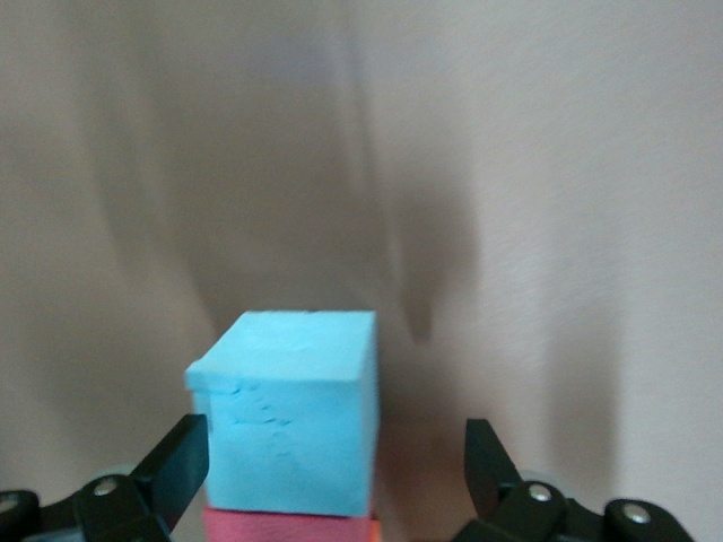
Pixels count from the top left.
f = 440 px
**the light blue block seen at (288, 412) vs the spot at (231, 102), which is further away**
spot at (231, 102)

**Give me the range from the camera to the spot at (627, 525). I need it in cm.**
9.1

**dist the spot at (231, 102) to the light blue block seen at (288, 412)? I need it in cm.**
12.4

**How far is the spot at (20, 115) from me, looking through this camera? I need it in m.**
0.189

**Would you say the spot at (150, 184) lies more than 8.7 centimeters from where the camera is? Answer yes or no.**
yes

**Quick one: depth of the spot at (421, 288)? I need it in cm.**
19.0

